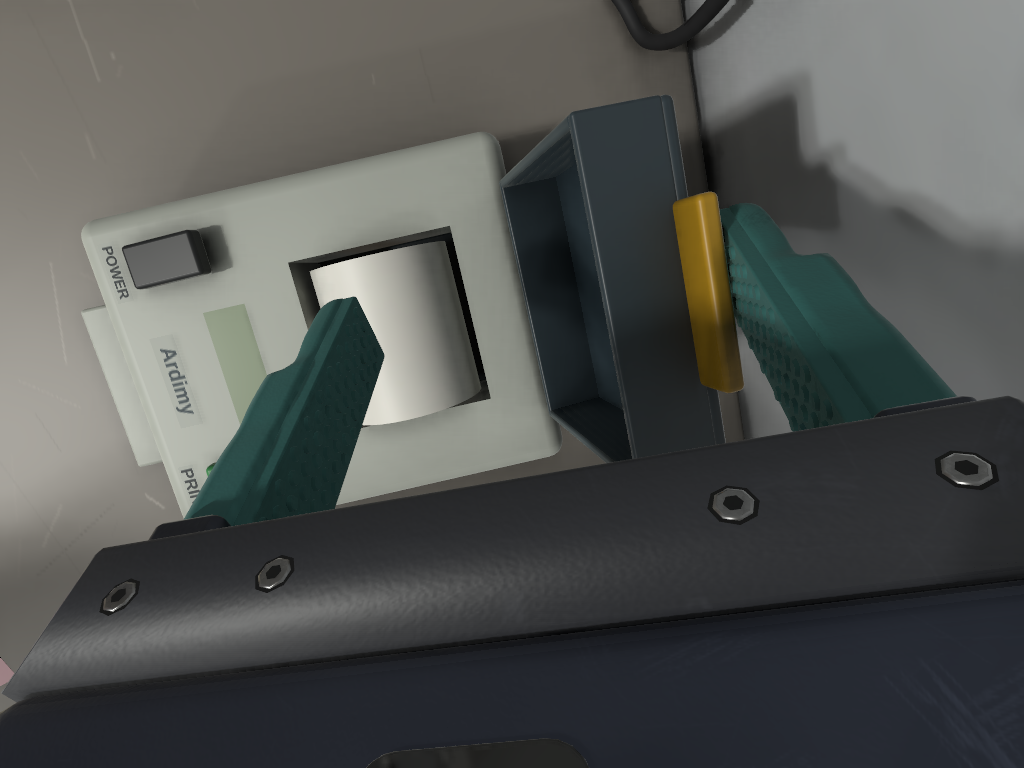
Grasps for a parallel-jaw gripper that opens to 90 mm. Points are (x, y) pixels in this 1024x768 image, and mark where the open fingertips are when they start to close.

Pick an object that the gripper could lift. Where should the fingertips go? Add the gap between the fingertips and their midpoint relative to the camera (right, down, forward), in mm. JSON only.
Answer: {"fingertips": [[154, 205], [187, 312]], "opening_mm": 39, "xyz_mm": [-124, -45, 217]}

